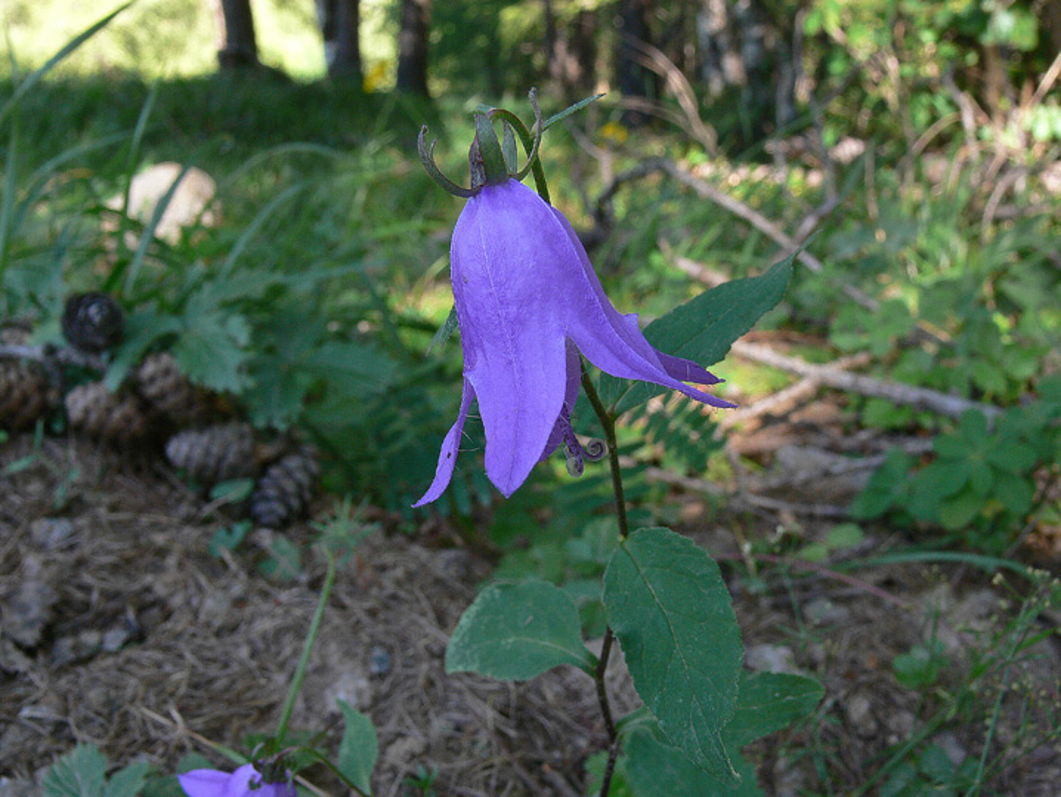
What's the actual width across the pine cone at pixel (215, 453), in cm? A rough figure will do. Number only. 4
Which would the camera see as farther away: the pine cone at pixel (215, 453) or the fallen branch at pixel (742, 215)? fallen branch
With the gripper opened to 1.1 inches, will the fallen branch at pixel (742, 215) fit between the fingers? Yep.
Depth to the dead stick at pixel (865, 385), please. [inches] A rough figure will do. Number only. 30
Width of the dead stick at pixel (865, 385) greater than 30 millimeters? Nope.
